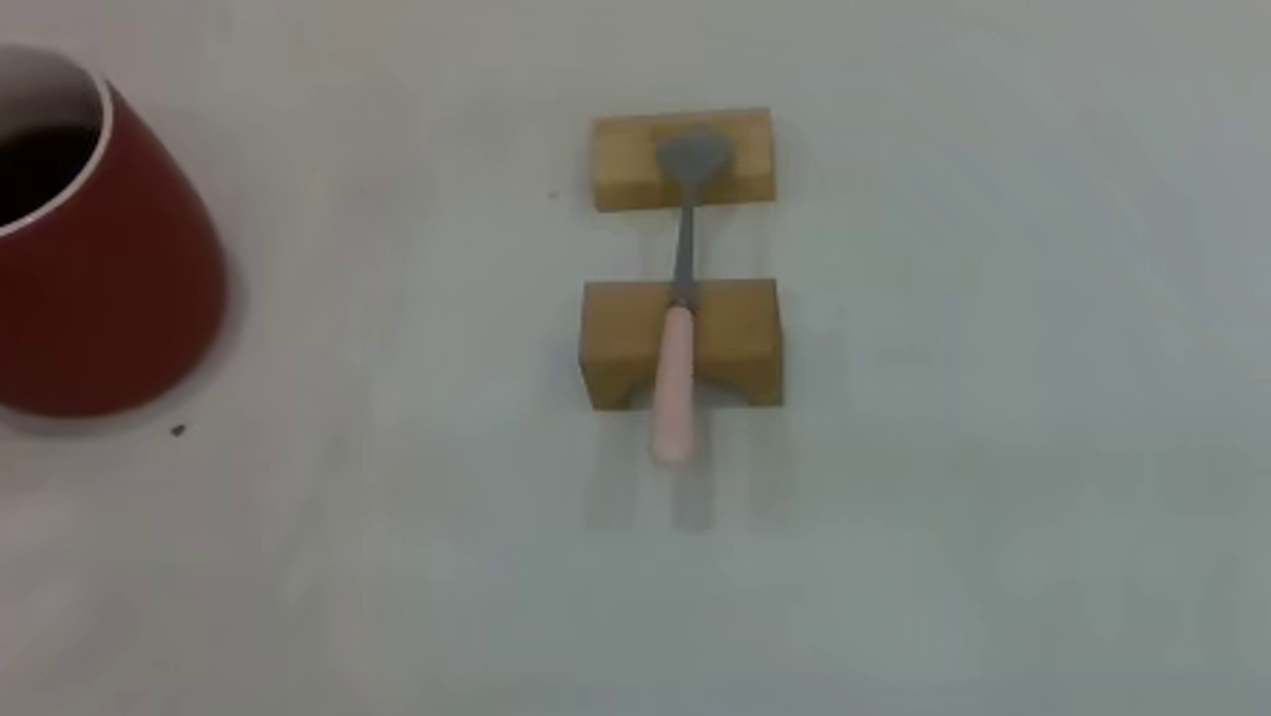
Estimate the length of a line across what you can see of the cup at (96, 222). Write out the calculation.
Actual size ≈ 10.5 cm
Endpoints: (96, 73), (96, 415)
Size in pixels = 415 − 73 = 342 px
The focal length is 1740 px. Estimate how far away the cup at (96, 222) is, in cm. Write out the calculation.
Distance = focal length × actual size / size in pixels = 1740 × 10.5 / 342 = 53.4 cm
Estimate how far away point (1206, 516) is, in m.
0.542
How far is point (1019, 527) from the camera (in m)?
0.540
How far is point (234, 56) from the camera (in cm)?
63.2
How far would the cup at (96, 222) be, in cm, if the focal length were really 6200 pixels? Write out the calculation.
Distance = focal length × actual size / size in pixels = 6200 × 10.5 / 342 = 190.4 cm
